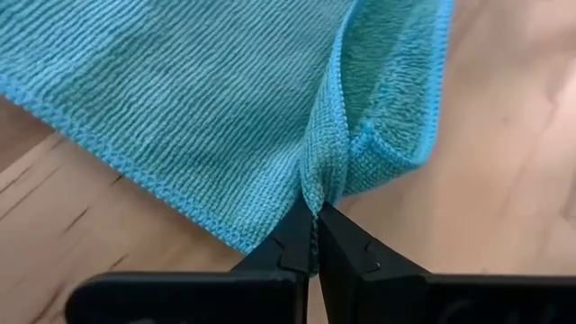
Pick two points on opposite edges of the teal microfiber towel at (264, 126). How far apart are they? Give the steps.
Actual size ≈ 13.5 cm
Opposite edges: (53, 126), (436, 126)
Apparent size = 436 − 53 = 383 px
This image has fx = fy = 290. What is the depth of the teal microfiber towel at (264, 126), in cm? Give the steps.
Depth = focal length × actual size / apparent size = 290 × 13.5 / 383 = 10.2 cm
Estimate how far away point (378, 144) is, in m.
0.108
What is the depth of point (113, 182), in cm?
9.2
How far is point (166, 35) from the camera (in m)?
0.103
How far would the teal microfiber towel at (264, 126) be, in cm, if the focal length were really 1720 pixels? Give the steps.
Depth = focal length × actual size / apparent size = 1720 × 13.5 / 383 = 60.6 cm
